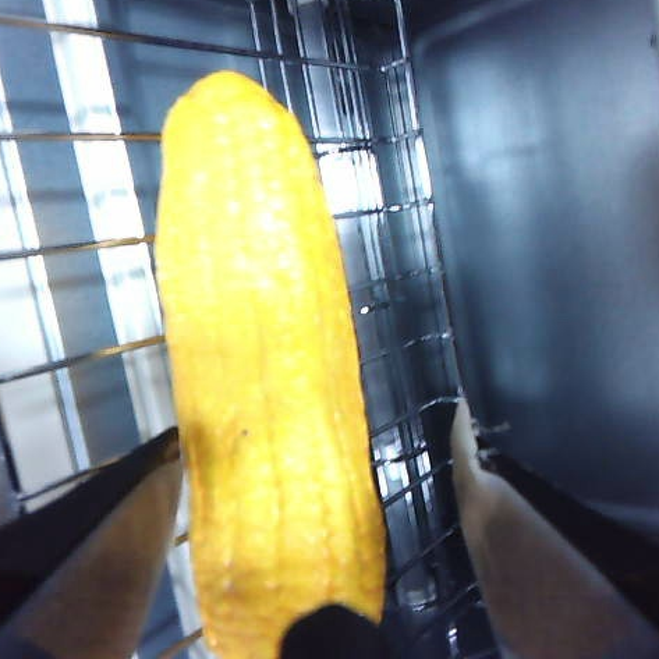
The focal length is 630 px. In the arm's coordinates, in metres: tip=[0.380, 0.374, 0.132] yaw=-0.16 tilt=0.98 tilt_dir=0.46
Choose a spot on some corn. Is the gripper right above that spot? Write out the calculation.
Corn: at (264, 382)
Where the gripper would land: (322, 443)
Offset right in the image ≈ -0.014 m
Offset up in the image ≈ 0.013 m
Image right, in the arm's axes = (cos(yaw), sin(yaw)) = (cos(-0.16), sin(-0.16)) = (0.987, -0.159)
Image up, in the arm's axes = (-sin(yaw), cos(yaw)) = (0.159, 0.987)
Move = offset right × image right + offset up × image up = -0.014 × (0.987, -0.159) + 0.013 × (0.159, 0.987) = (-0.012, 0.015) m
Target = tip + move = (0.380, 0.374) + (-0.012, 0.015) = (0.368, 0.389) m
Distance to move = √((-0.012)² + 0.015²) = 0.019 m
Lined up (within 0.02 m)? 0.019 < 0.02, so yes
